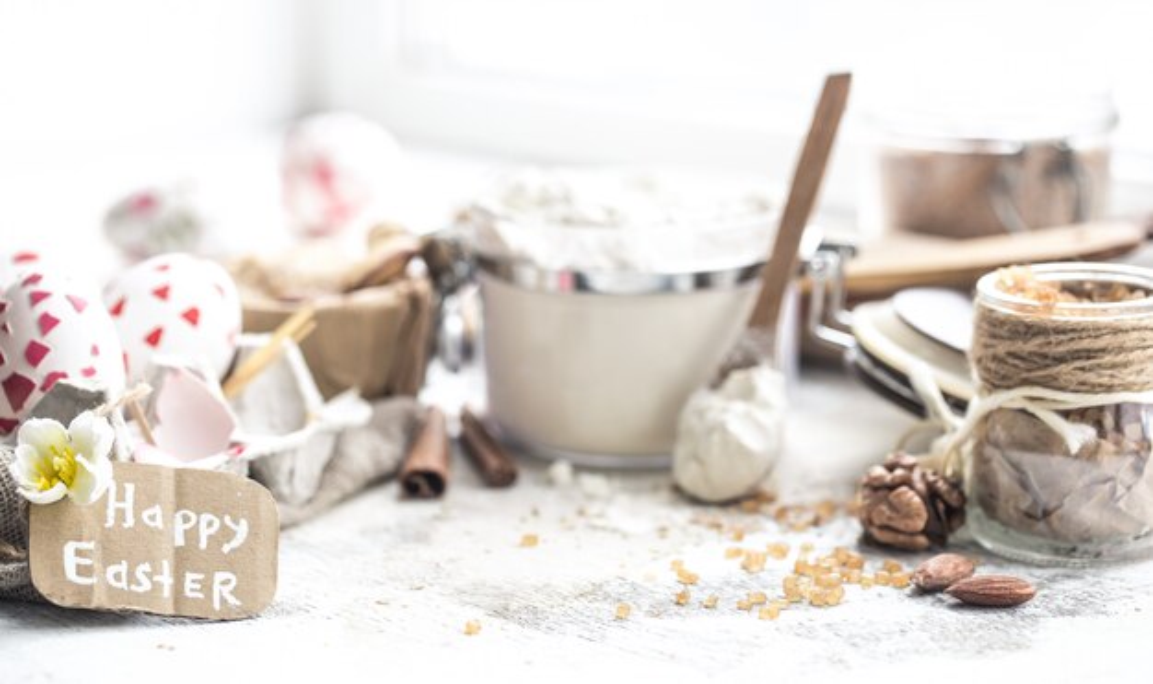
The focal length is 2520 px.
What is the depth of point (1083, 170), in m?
0.904
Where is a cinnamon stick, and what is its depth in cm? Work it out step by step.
Position in the image: (428, 459)
Edges: (419, 498), (437, 408)
Span in pixels = √((437 - 419)² + (498 - 408)²) = 92 px
Physical span ≈ 3.0 cm
Depth = focal length × physical span / span in pixels = 2520 × 3.0 / 92 = 82.2 cm
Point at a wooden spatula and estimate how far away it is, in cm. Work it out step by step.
Position in the image: (791, 225)
Edges: (746, 365), (842, 74)
Span in pixels = √((842 - 746)² + (365 - 74)²) = 306 px
Physical span ≈ 10.1 cm
Depth = focal length × physical span / span in pixels = 2520 × 10.1 / 306 = 83.2 cm
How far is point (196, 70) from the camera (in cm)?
121.3
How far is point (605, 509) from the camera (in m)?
0.800
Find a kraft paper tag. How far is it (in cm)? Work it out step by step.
Position in the image: (161, 544)
Edges: (30, 550), (279, 541)
Span in pixels = √((279 - 30)² + (550 - 541)²) = 249 px
Physical span ≈ 6.9 cm
Depth = focal length × physical span / span in pixels = 2520 × 6.9 / 249 = 69.8 cm
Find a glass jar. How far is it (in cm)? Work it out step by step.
Position in the image: (986, 161)
Edges: (864, 170), (1109, 152)
Span in pixels = √((1109 - 864)² + (170 - 152)²) = 246 px
Physical span ≈ 8.9 cm
Depth = focal length × physical span / span in pixels = 2520 × 8.9 / 246 = 91.2 cm
